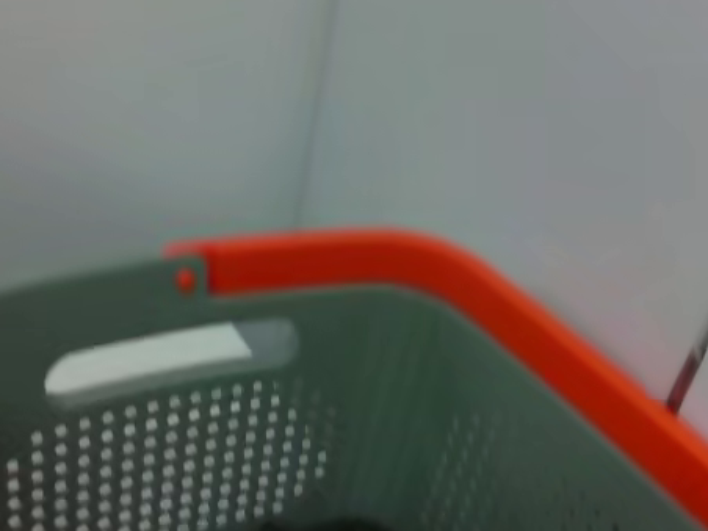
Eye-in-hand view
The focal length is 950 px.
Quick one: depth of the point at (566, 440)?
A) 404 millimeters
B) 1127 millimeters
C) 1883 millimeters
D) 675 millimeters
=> A
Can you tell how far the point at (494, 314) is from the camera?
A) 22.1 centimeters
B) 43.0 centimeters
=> B
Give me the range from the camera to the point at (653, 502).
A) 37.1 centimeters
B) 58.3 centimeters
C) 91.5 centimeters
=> A
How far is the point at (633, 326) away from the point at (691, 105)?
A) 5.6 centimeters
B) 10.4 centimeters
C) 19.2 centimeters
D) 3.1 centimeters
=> B
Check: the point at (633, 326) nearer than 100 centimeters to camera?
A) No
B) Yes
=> B
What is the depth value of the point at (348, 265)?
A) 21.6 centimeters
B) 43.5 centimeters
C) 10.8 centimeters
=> B
